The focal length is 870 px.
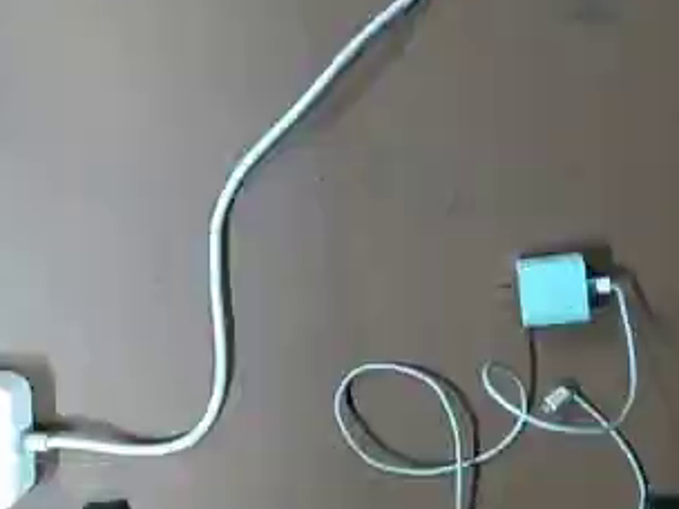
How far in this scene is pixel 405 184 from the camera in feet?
1.828

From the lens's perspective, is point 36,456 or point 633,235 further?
point 36,456

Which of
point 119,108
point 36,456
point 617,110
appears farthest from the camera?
point 36,456

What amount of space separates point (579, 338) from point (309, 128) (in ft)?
0.737

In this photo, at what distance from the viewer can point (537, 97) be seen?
0.536 m

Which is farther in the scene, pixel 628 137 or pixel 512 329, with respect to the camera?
pixel 512 329

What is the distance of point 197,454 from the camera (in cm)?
61.1

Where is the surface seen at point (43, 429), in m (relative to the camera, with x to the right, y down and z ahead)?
(-0.197, 0.118, 0.619)

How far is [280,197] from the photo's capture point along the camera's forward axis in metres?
0.568

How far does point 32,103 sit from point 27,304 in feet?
0.436

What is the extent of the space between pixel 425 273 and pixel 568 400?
129mm

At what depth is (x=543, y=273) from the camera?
0.533 m

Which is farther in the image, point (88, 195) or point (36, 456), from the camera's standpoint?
point (36, 456)

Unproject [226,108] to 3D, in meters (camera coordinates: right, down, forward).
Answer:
(-0.070, -0.094, 0.560)

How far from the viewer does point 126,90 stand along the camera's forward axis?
56.5 cm

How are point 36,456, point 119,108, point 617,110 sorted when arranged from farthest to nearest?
point 36,456, point 119,108, point 617,110

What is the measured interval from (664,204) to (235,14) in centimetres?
30.0

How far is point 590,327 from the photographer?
0.562 metres

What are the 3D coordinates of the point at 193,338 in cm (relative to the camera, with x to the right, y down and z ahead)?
(-9.5, 5.5, 59.4)

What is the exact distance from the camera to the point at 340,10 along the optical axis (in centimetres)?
53.9

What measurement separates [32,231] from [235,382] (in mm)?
166

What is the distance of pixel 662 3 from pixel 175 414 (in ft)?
1.370

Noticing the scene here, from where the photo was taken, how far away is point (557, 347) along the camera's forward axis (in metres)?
0.568
